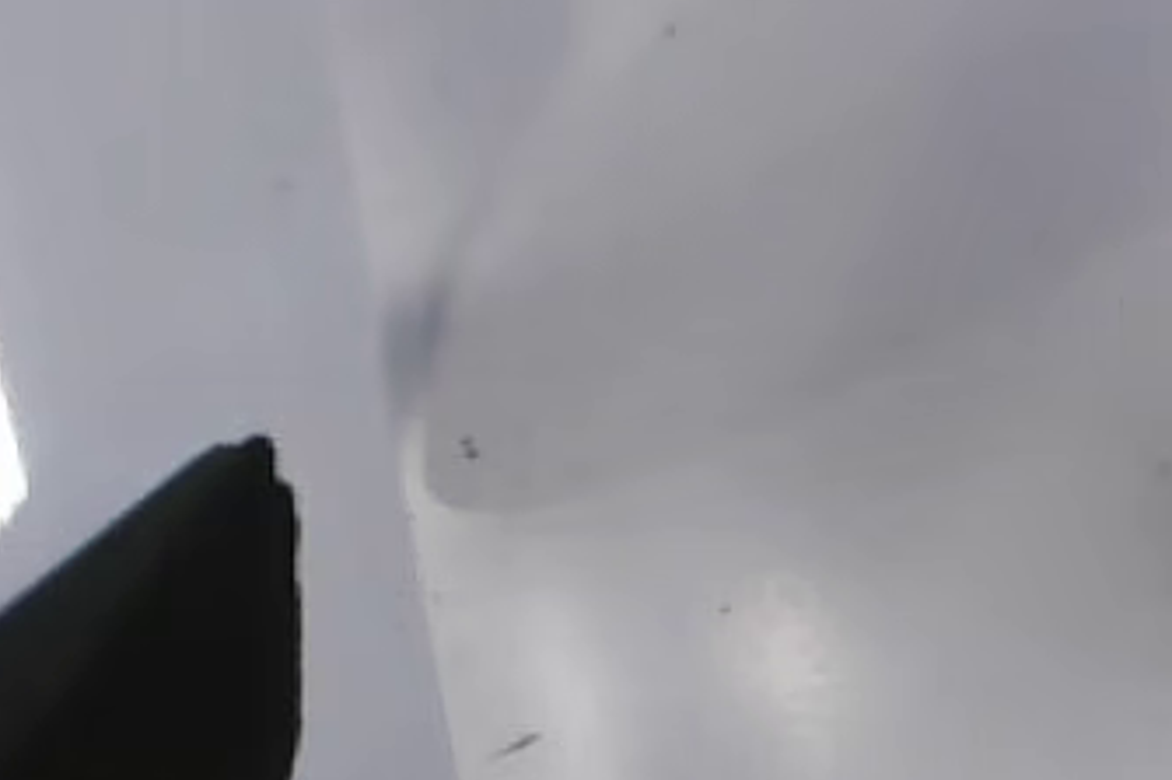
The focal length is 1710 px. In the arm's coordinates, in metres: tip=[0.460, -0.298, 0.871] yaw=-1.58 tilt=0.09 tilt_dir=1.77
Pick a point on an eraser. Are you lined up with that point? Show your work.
Eraser: pixel (802, 421)
Going straight down, the gripper lands at: (788, 457)
Gap right in the image ≈ 0.001 m
Gap up in the image ≈ 0.003 m
Image right, in the arm's axes = (cos(yaw), sin(yaw)) = (cos(-1.58), sin(-1.58)) = (-0.009, -1.000)
Image up, in the arm's axes = (-sin(yaw), cos(yaw)) = (1.000, -0.009)
Move = gap right * image right + gap up * image up = 0.001 * (-0.009, -1.000) + 0.003 * (1.000, -0.009) = (0.003, -0.001) m
Target = tip + move = (0.460, -0.298) + (0.003, -0.001) = (0.463, -0.299) m
Distance to move = sqrt(0.003^2 + (-0.001)^2) = 0.003 m
Lined up (within 0.02 m)? 0.003 < 0.02, so yes
